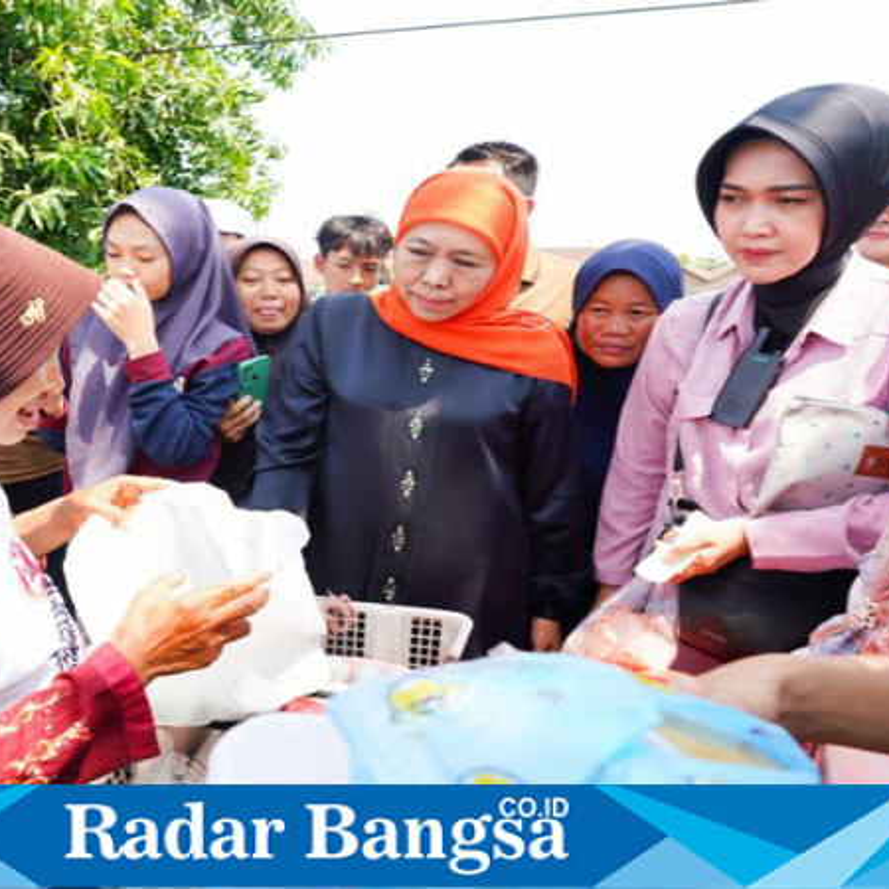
The camera is separated from the white plastic bag located at (204, 564) by 45.1 inches.
The depth at the red sleeve located at (66, 729) is 33.0 inches.
The z-distance from the camera to the black shoulder bag located at (745, 587) is 45.1 inches.
Between the spot at (773, 597) and the spot at (425, 293), the one that comes first in depth is the spot at (773, 597).
Ranking the spot at (550, 405) and the spot at (427, 722) by depth, the farther comes out as the spot at (550, 405).
